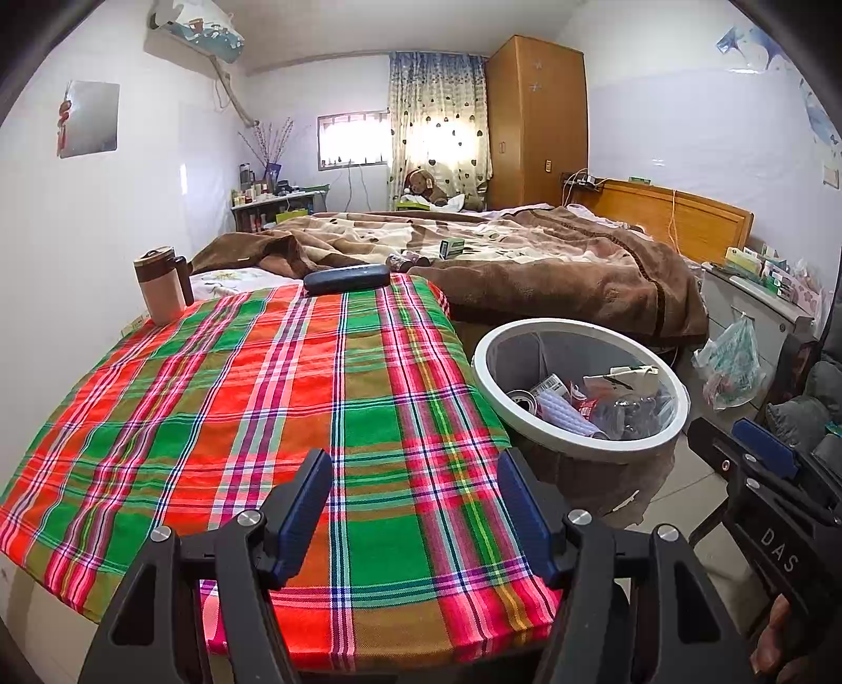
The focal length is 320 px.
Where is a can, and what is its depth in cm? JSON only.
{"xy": [403, 261], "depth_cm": 85.3}
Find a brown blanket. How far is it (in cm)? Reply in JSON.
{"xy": [527, 263], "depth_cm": 77.8}
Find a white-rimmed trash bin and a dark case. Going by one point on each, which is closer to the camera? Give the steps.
White-rimmed trash bin: pixel (679, 421), depth ≈ 21.8 cm
Dark case: pixel (348, 278), depth ≈ 50.7 cm
Comparison: 21.8 < 50.7
Closer: white-rimmed trash bin
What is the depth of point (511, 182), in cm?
199.9
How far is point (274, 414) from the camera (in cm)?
25.5
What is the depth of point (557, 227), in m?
1.438
